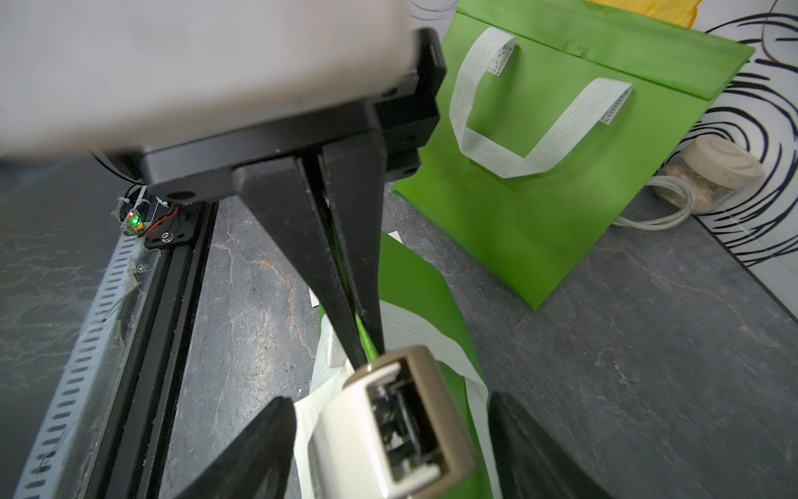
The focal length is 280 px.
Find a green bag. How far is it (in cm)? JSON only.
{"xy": [530, 222], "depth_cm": 28.6}
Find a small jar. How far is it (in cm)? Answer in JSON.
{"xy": [719, 169], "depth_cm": 35.5}
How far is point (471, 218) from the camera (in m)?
0.329
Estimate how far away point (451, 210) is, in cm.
34.4
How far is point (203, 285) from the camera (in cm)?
37.6
